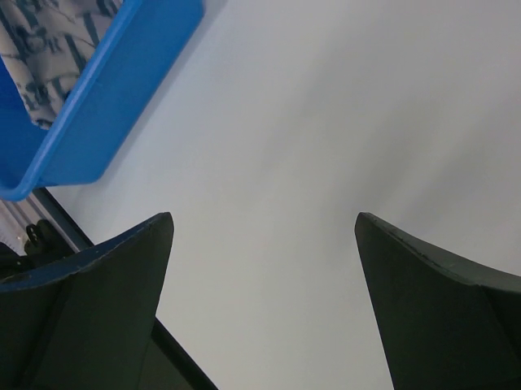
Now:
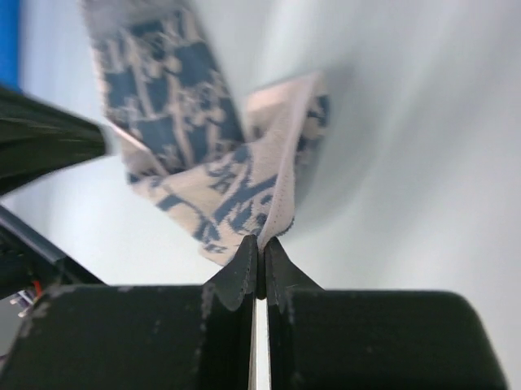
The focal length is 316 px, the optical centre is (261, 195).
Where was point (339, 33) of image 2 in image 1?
[428, 191]
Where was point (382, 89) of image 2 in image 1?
[452, 237]
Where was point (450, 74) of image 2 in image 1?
[503, 241]
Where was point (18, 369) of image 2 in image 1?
on the gripper
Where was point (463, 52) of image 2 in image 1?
[513, 230]
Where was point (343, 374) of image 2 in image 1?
on the gripper
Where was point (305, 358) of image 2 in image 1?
on the gripper
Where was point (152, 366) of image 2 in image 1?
on the gripper
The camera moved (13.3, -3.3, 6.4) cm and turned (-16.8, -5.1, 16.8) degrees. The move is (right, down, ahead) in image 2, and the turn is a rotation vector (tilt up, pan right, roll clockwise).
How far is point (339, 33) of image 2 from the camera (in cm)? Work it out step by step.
Match in image 1: (428, 191)
Lens distortion: small
Corrected for the turn = (428, 191) rotated by (16.8, 5.1, -16.8) degrees = (456, 33)
Disparity in x = 456 - 339 = 117 px
Pixels from centre = 456 - 261 = 195 px
Depth = (focal length × move right - pixels from centre × move ahead) / disparity = (316 × 13.3 - 195 × 6.4) / 117 = (4202.8 - 1248) / 117 = 2954.8 / 117 = 25.3 cm
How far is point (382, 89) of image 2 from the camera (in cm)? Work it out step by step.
Match in image 1: (452, 237)
Lens distortion: small
Corrected for the turn = (452, 237) rotated by (16.8, 5.1, -16.8) degrees = (490, 77)
Disparity in x = 490 - 382 = 108 px
Pixels from centre = 490 - 261 = 229 px
Depth = (focal length × move right - pixels from centre × move ahead) / disparity = (316 × 13.3 - 229 × 6.4) / 108 = (4202.8 - 1465.6) / 108 = 2737.2 / 108 = 25.3 cm
